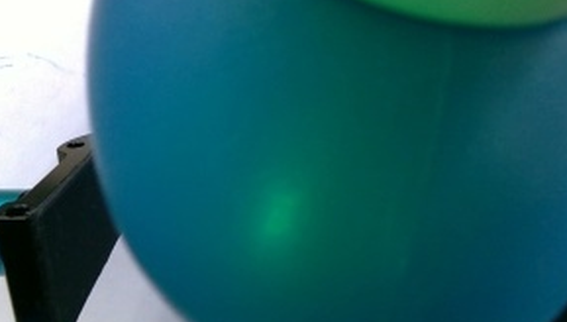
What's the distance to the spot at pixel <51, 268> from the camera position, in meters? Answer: 0.072 meters
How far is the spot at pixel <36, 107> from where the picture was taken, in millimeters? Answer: 198 millimeters
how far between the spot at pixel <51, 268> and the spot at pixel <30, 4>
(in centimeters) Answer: 20.3 centimeters
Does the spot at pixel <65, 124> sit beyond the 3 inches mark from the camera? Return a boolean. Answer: true
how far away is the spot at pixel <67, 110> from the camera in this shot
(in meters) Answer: 0.199 meters
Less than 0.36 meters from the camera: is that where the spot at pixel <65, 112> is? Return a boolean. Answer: true
